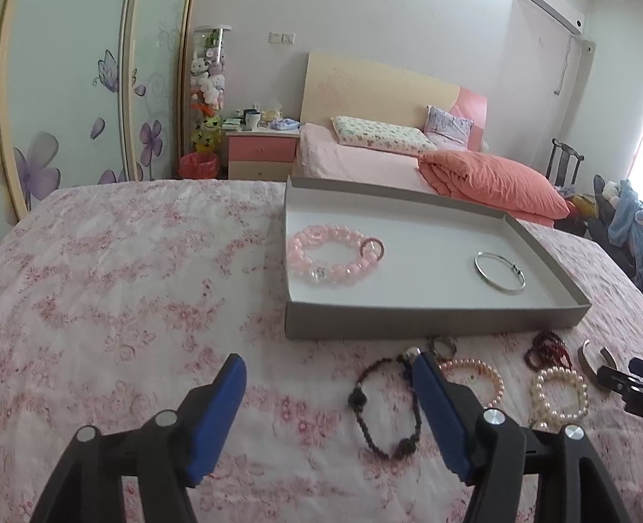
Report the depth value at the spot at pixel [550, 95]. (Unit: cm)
196.3 cm, roughly.
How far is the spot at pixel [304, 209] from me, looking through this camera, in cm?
34.1 cm.
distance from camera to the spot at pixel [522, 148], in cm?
I'd say 232.7 cm.
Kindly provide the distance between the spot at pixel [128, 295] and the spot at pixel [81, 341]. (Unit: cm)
The distance is about 5.6 cm.
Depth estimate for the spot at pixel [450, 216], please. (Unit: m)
I'd say 0.381 m.
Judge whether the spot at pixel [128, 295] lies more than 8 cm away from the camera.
yes
